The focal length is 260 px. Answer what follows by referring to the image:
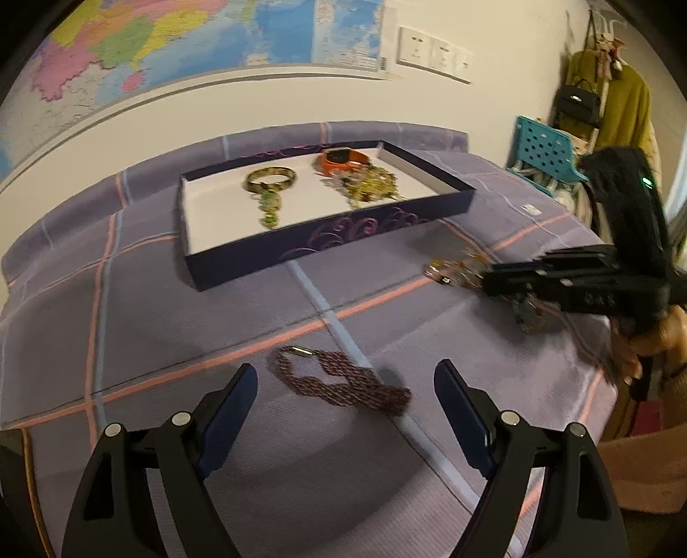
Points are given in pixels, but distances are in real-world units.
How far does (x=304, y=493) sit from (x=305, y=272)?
0.469ft

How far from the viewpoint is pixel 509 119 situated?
0.598 m

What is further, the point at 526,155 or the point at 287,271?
the point at 526,155

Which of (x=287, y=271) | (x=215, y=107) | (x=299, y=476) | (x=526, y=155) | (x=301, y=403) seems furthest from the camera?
(x=526, y=155)

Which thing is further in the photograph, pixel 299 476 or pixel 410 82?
pixel 410 82

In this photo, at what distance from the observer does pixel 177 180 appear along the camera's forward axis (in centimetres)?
30.3

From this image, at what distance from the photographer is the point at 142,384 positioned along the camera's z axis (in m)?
0.115

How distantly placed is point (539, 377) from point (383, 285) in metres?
0.132

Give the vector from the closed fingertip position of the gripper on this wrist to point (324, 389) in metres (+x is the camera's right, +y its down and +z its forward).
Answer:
(-0.010, 0.013, 0.000)

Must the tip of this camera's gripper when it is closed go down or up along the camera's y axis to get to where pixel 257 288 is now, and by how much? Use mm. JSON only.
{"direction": "up", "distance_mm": 41}

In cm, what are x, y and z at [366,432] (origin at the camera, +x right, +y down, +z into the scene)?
(1.1, 6.6, 11.6)

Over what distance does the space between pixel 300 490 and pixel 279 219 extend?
0.705 feet

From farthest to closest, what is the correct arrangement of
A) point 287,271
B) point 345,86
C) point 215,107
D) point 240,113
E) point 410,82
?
1. point 410,82
2. point 345,86
3. point 240,113
4. point 215,107
5. point 287,271

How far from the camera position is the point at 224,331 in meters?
0.149

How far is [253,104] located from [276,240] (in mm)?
306

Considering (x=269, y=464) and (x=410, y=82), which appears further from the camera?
(x=410, y=82)

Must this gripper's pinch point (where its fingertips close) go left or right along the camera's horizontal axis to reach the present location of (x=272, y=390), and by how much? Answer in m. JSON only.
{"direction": "left", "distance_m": 0.037}

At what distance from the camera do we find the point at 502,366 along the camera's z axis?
143 mm

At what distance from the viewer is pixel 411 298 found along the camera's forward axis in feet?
0.589

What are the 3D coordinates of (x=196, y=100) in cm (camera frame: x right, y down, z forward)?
(-21.5, -28.6, 25.7)

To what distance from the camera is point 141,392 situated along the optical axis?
11.1cm

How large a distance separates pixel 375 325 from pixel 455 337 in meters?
0.053

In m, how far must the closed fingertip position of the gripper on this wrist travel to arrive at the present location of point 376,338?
0.033

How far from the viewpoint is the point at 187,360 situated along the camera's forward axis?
0.132m

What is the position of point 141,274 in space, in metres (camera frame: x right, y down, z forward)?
(-0.170, -0.018, 0.173)

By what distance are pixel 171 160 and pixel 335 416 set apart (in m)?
0.393

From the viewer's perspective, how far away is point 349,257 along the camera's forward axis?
0.670 feet
